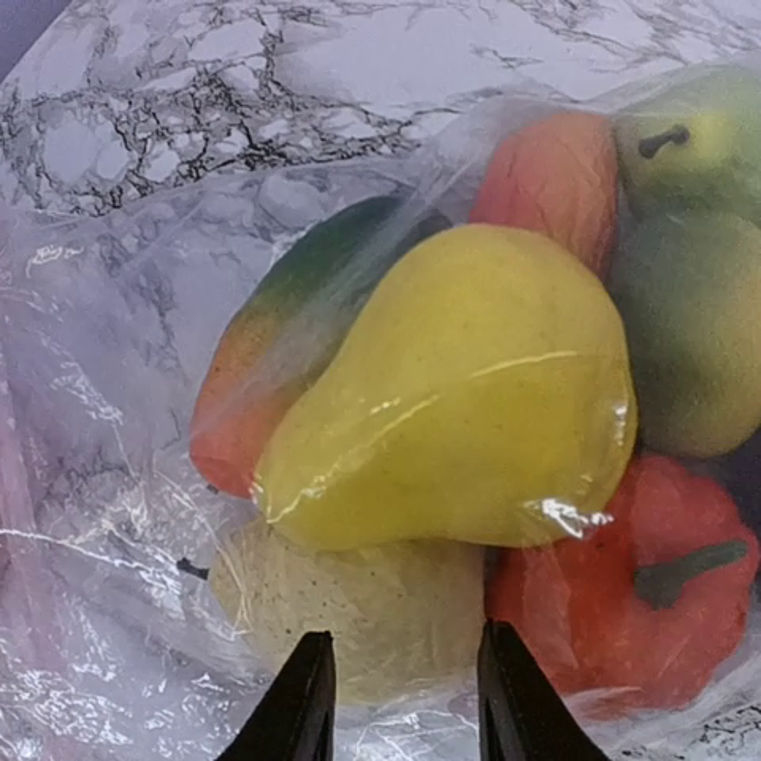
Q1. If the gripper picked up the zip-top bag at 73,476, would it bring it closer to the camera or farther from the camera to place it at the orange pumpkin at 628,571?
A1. Closer.

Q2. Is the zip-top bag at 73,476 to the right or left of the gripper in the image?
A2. Left.

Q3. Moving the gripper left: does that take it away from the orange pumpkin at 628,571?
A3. Yep.

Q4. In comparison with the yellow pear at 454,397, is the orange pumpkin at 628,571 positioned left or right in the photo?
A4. Right.

